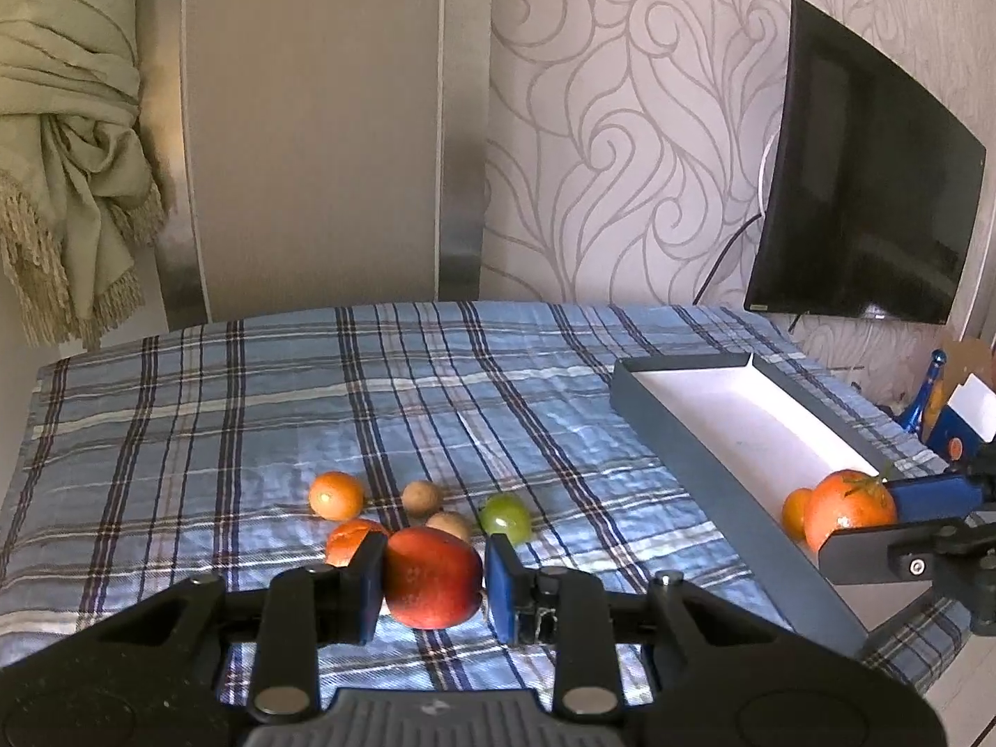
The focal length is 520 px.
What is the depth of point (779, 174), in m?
0.591
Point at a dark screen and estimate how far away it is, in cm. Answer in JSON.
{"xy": [857, 217], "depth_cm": 65.7}
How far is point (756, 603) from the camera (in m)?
0.253
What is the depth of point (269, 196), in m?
0.532
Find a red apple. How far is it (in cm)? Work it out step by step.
Position in the image: (432, 576)
Edge pixels: (431, 630), (435, 528)
Size in the image = sqrt((435 - 431)**2 + (630 - 528)**2) = 102 px
Real size ~ 2.9 cm
Distance from the camera = focal length * real size / size in the image = 520 * 2.9 / 102 = 14.8 cm
